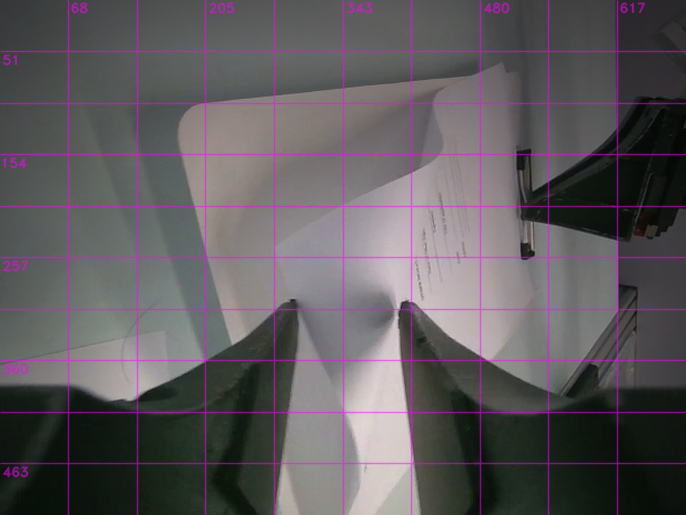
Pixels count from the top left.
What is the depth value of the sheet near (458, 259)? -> 30.6cm.
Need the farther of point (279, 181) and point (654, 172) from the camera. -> Point (654, 172).
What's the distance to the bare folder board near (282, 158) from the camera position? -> 22.1cm.
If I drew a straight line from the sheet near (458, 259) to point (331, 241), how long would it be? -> 17.4cm.
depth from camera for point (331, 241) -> 15.5cm.
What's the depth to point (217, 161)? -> 19.8cm.
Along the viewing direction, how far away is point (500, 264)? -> 35.8cm.
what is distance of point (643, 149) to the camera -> 30.5cm.
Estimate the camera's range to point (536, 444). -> 4.4cm.
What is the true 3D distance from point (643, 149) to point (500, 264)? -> 13.1cm.
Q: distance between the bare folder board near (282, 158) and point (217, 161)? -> 3.6cm.
